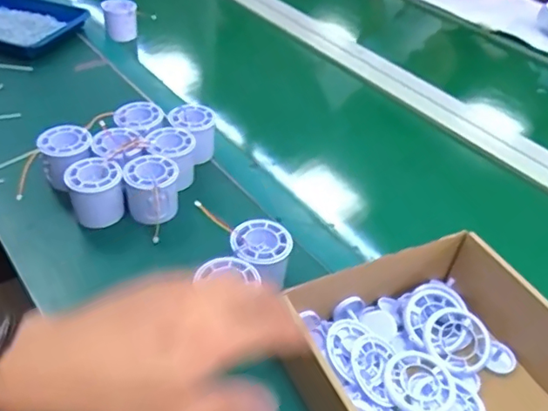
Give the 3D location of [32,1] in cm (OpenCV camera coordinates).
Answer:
(-40.5, -34.3, 90.1)

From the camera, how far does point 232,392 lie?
289mm

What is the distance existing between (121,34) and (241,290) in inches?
27.81

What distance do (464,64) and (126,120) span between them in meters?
1.110

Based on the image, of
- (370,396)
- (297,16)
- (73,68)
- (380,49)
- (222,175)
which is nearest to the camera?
(370,396)

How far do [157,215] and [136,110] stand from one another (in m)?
0.148

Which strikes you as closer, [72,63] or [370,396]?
[370,396]

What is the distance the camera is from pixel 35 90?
2.375 feet

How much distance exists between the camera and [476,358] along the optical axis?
465 mm

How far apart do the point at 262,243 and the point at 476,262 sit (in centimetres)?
19.7

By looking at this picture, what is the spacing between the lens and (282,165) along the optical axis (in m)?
2.299

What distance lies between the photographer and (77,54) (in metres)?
0.797

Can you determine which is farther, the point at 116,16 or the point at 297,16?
the point at 297,16

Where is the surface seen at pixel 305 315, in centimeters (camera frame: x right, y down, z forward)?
(2.6, 9.3, 45.9)

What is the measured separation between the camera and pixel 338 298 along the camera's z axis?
0.475m

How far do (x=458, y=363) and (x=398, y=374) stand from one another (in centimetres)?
5.7

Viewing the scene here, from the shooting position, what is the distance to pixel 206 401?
281mm

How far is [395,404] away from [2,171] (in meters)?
0.486

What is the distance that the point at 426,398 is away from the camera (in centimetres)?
43.4

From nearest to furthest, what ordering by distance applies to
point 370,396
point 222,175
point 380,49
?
point 370,396, point 222,175, point 380,49

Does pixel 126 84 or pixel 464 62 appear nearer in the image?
pixel 126 84

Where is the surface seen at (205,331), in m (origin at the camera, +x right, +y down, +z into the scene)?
(-0.036, 0.066, 0.282)

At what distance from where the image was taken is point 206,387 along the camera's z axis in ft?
0.919
